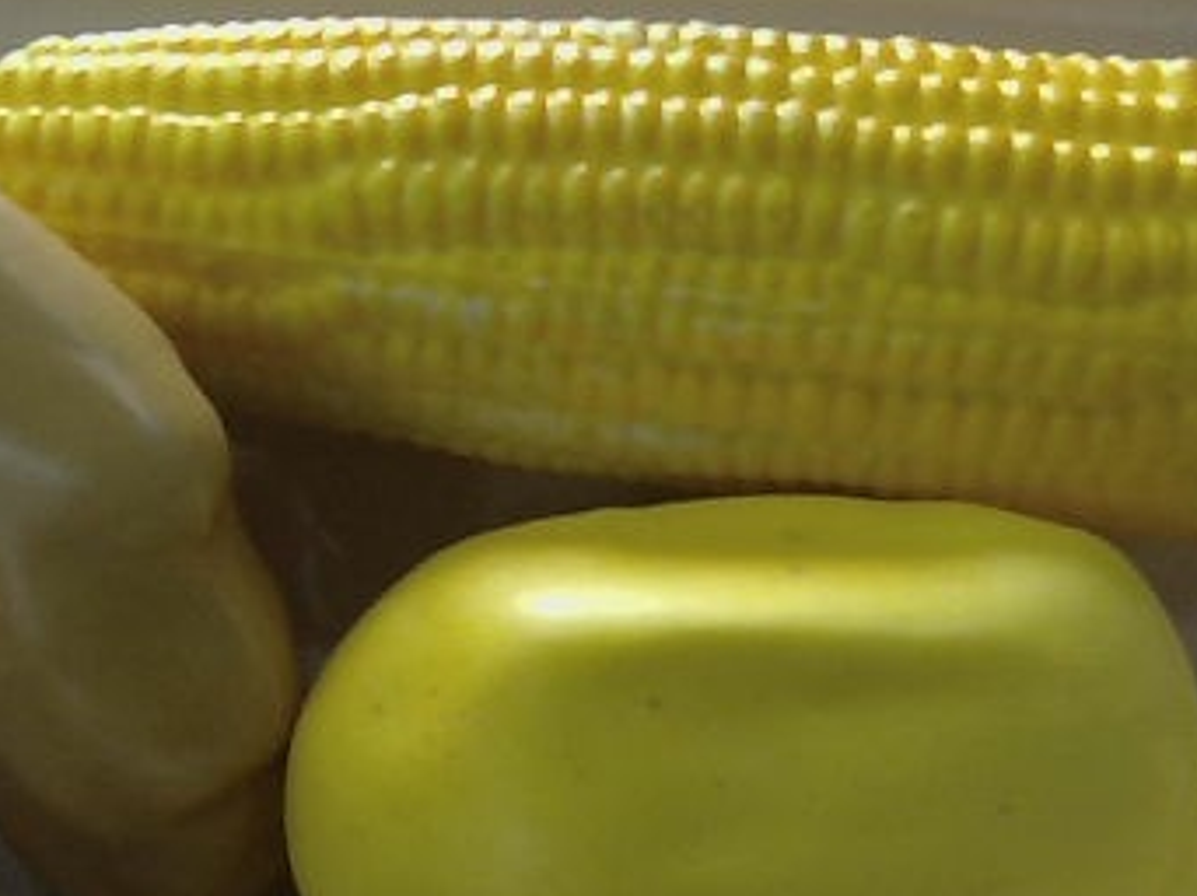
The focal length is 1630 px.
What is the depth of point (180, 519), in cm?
14.9
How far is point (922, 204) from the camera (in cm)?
15.5
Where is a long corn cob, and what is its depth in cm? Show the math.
Pixel: (1121, 295)
Edges: (631, 474), (665, 24)
Apparent size = √((665 − 631)² + (474 − 24)²) = 451 px
Actual size ≈ 4.6 cm
Distance from the camera = focal length × actual size ÷ apparent size = 1630 × 4.6 ÷ 451 = 16.6 cm
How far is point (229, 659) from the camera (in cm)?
15.7
